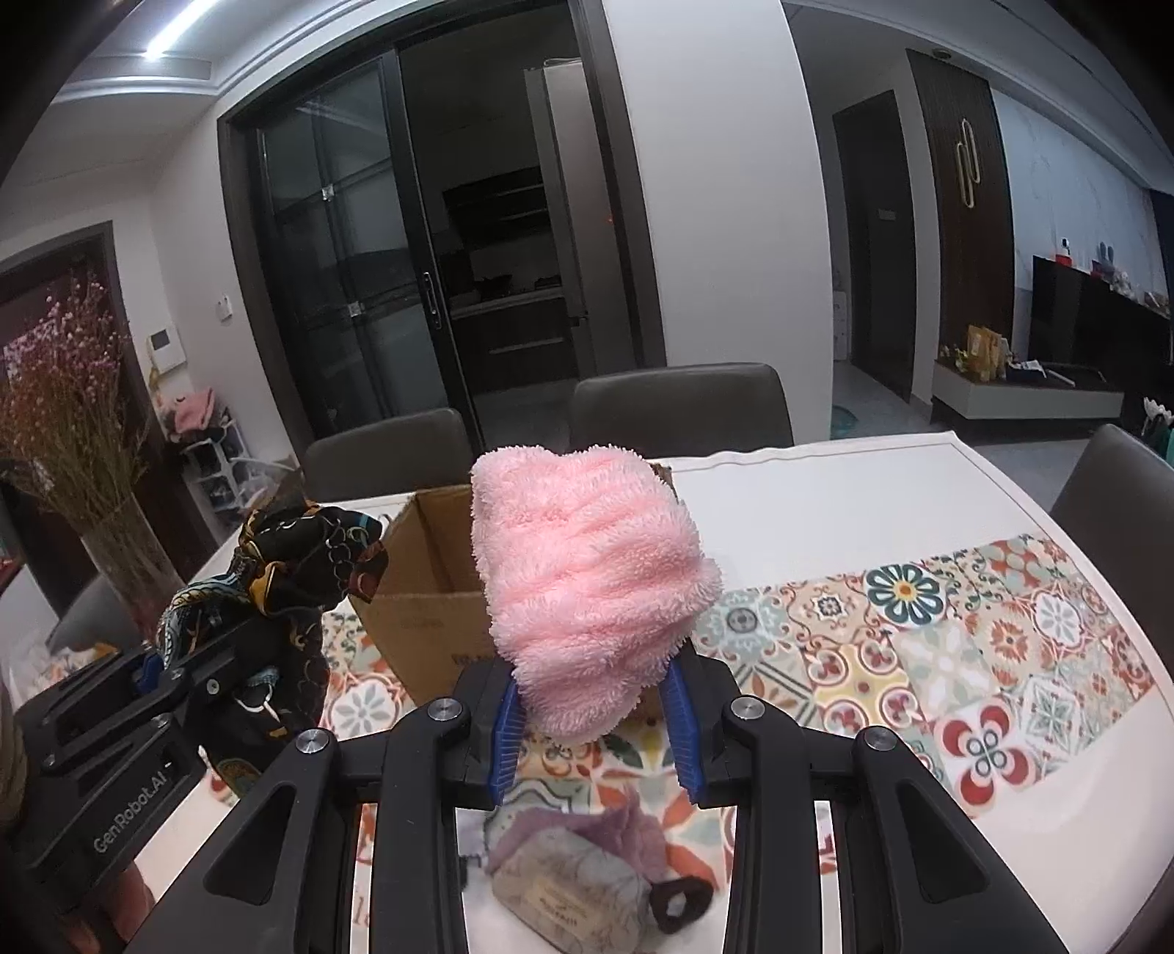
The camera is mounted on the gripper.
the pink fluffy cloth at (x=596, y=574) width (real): 5.1 cm.
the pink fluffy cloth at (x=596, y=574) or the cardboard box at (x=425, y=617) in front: The pink fluffy cloth.
